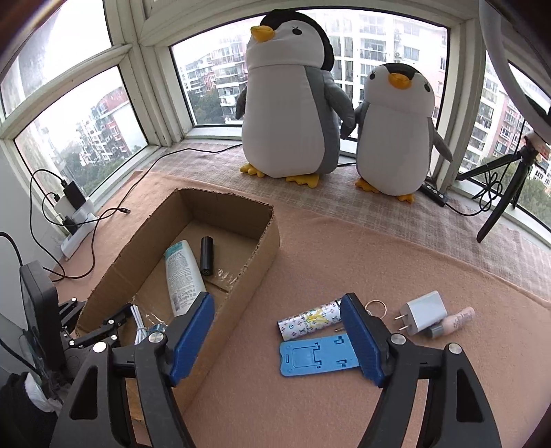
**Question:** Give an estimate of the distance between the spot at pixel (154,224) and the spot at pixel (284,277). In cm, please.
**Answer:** Approximately 19.2 cm.

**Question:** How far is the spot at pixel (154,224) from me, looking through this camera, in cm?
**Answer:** Approximately 26.2 cm.

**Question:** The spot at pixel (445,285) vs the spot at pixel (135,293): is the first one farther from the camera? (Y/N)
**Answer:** N.

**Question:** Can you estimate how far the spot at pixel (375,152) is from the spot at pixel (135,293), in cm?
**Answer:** Approximately 40.3 cm.

